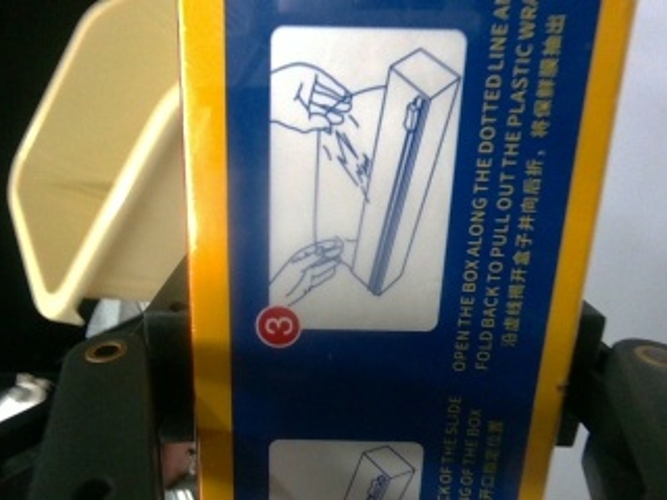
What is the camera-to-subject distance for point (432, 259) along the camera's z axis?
63mm

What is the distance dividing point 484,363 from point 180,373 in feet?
0.154

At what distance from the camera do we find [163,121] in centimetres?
21.1

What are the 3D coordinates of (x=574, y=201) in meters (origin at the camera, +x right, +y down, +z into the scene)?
(0.032, -0.007, 0.062)

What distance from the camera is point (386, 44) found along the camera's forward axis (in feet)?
0.189

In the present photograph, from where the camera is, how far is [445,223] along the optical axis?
6.2cm

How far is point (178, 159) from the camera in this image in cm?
23.0

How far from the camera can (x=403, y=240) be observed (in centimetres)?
6.2

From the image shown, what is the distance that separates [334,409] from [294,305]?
0.019 meters

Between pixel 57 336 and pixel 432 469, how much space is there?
1.293m

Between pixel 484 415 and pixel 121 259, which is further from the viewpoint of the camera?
pixel 121 259

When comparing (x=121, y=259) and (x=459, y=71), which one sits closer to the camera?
(x=459, y=71)

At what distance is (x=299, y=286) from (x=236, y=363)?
0.015 meters

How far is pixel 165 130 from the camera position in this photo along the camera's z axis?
0.212m

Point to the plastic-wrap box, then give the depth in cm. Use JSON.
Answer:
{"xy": [407, 259], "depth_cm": 6.3}

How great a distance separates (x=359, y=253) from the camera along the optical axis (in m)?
0.062

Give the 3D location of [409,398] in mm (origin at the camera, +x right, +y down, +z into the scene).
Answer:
(12, 23, 70)

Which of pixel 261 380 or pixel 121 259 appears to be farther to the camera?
pixel 121 259
